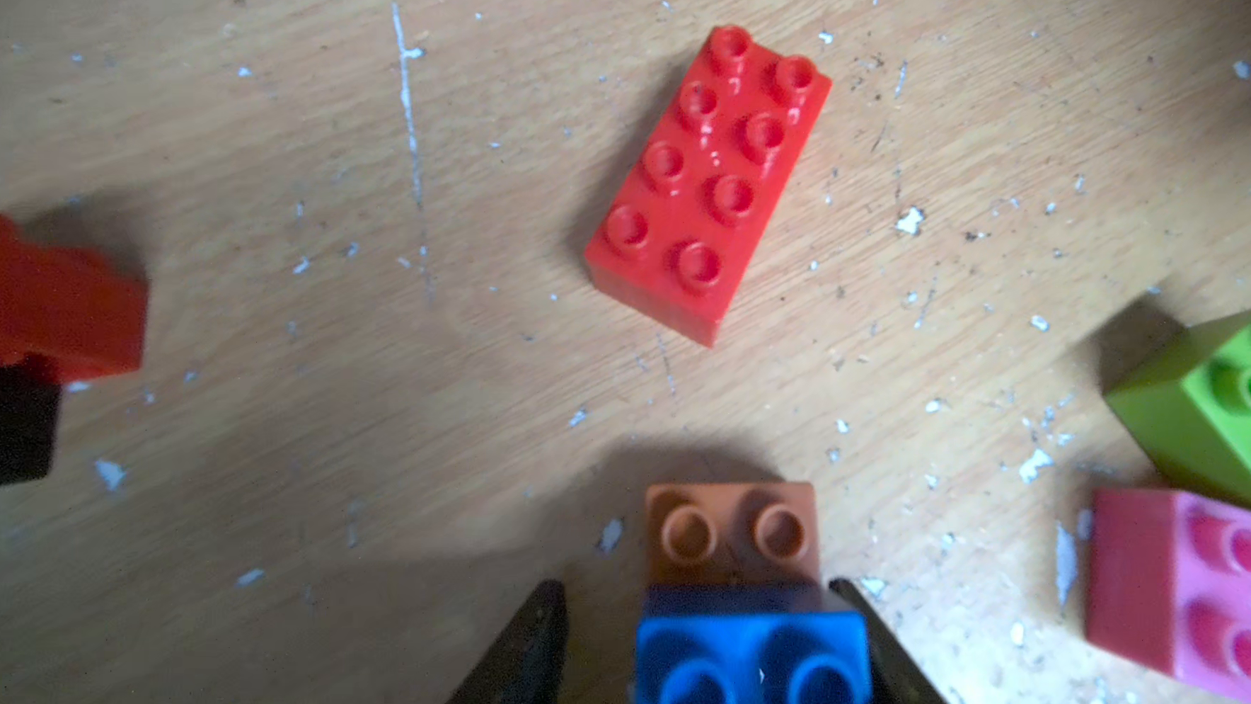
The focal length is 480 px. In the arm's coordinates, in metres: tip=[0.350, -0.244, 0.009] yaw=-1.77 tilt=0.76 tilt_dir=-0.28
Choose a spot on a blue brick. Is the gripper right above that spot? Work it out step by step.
Blue brick: pixel (752, 659)
Spot straight below the gripper: (686, 602)
Error right in the image ≈ 0.007 m
Error up in the image ≈ -0.001 m
Image right, in the arm's axes = (cos(yaw), sin(yaw)) = (cos(-1.77), sin(-1.77)) = (-0.198, -0.980)
Image up, in the arm's axes = (-sin(yaw), cos(yaw)) = (0.980, -0.198)
Move = error right × image right + error up × image up = 0.007 × (-0.198, -0.980) + (-0.001) × (0.980, -0.198) = (-0.002, -0.007) m
Goal = tip + move = (0.350, -0.244) + (-0.002, -0.007) = (0.348, -0.251) m
Length of the move = √((-0.002)² + (-0.007)²) = 0.007 m
Lined up (within 0.02 m)? 0.007 < 0.02, so yes
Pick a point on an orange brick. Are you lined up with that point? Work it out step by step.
Orange brick: pixel (724, 532)
Spot straight below the gripper: (686, 602)
Error right in the image ≈ 0.005 m
Error up in the image ≈ 0.013 m
Image right, in the arm's axes = (cos(yaw), sin(yaw)) = (cos(-1.77), sin(-1.77)) = (-0.198, -0.980)
Image up, in the arm's axes = (-sin(yaw), cos(yaw)) = (0.980, -0.198)
Move = error right × image right + error up × image up = 0.005 × (-0.198, -0.980) + 0.013 × (0.980, -0.198) = (0.012, -0.007) m
Goal = tip + move = (0.350, -0.244) + (0.012, -0.007) = (0.362, -0.251) m
Length of the move = √(0.012² + (-0.007)²) = 0.014 m
Lined up (within 0.02 m)? 0.014 < 0.02, so yes
